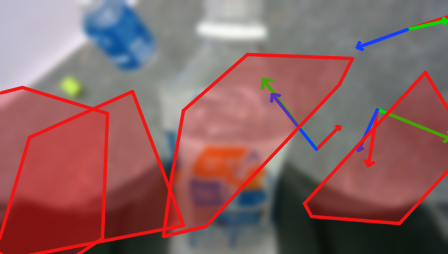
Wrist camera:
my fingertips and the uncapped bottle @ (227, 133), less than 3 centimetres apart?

No

